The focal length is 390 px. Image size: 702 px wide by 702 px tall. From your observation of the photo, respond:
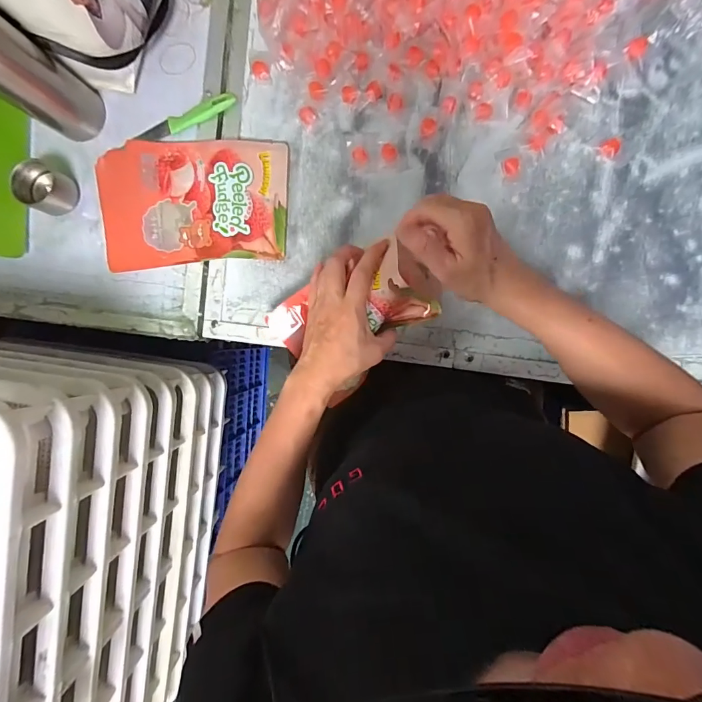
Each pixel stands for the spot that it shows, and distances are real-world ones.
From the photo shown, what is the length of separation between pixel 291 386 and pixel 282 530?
0.162 metres

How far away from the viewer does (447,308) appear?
527 millimetres

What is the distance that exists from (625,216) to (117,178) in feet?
2.266

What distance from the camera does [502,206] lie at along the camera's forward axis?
51.6cm

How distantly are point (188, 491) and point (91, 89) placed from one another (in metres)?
0.617

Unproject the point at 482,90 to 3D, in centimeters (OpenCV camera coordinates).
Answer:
(16.8, -33.2, 49.8)

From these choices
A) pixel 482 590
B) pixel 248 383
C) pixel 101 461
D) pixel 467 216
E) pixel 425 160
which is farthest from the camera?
pixel 248 383

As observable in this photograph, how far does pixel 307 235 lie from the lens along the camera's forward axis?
54.6cm

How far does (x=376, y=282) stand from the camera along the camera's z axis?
0.402 metres

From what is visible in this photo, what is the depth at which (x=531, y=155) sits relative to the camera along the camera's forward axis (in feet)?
1.653

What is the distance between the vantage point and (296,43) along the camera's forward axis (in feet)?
1.696

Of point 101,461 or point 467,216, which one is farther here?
point 101,461

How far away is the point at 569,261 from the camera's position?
0.507 meters

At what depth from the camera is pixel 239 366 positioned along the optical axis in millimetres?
1008

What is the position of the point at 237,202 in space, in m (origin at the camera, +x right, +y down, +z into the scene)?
(-0.155, -0.203, 0.532)

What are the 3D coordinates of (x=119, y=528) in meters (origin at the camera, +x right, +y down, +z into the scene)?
(-0.301, 0.231, 0.509)

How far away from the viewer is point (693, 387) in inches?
13.95

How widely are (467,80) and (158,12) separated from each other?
0.427 m

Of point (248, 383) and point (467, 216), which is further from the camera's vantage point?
point (248, 383)

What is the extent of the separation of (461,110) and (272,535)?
56.6 cm

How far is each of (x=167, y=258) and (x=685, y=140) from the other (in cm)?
69.7

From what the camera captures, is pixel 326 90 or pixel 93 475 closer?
pixel 93 475

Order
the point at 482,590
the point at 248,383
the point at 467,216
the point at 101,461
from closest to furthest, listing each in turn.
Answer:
the point at 482,590
the point at 467,216
the point at 101,461
the point at 248,383
